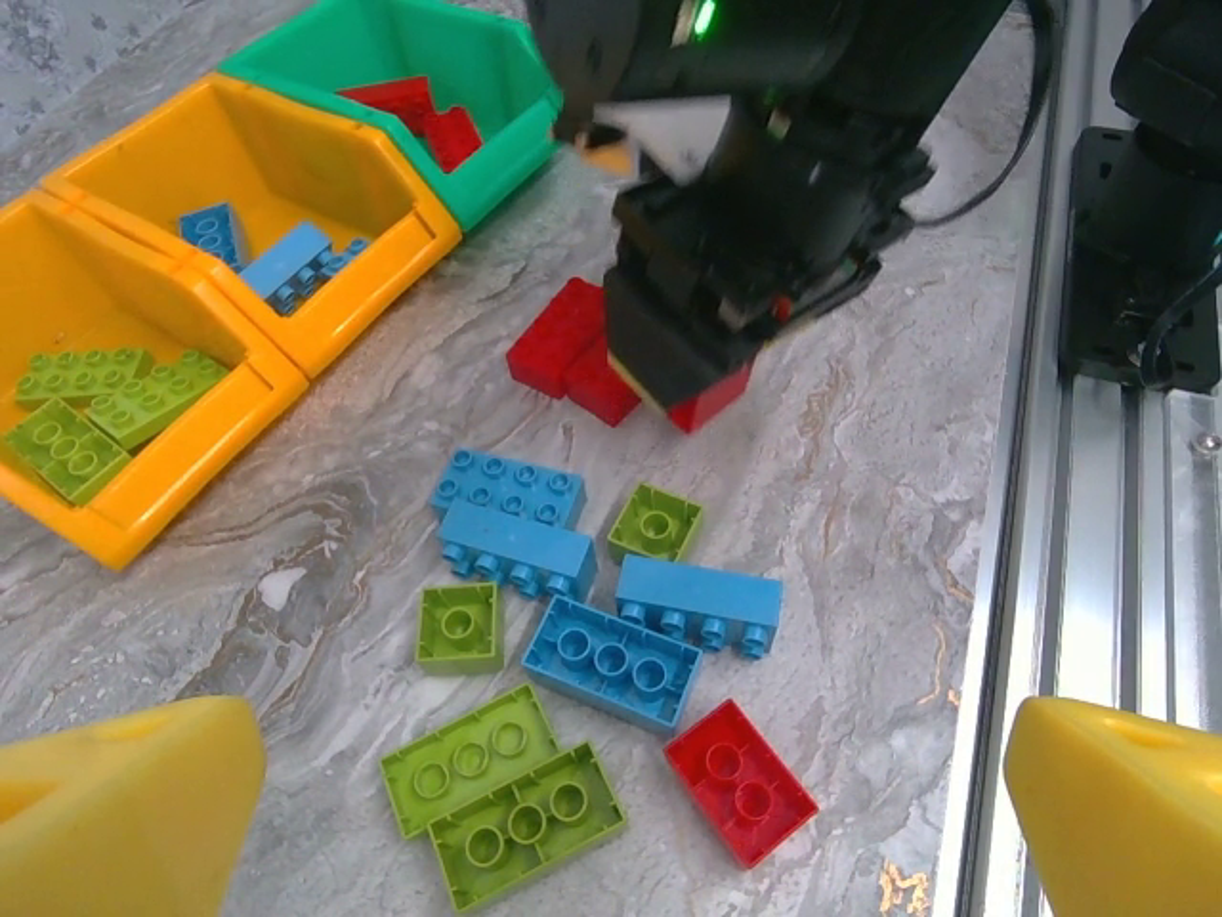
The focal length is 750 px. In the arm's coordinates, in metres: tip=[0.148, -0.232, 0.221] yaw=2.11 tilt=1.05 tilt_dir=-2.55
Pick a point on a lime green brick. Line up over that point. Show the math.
Lime green brick: pixel (655, 526)
Spot straight below the gripper: (681, 891)
Gap right in the picture ≈ -0.005 m
Gap up in the picture ≈ 0.138 m
Picture right, in the arm's axes = (cos(yaw), sin(yaw)) = (cos(2.11), sin(2.11)) = (-0.513, 0.858)
Picture up, in the arm's axes = (-sin(yaw), cos(yaw)) = (-0.858, -0.513)
Move = gap right * picture right + gap up * picture up = -0.005 * (-0.513, 0.858) + 0.138 * (-0.858, -0.513) = (-0.116, -0.075) m
Goal = tip + move = (0.148, -0.232) + (-0.116, -0.075) = (0.032, -0.307) m
Length of the move = sqrt((-0.116)^2 + (-0.075)^2) = 0.138 m
Already lined up (within 0.02 m)? 0.138 >= 0.02, so no
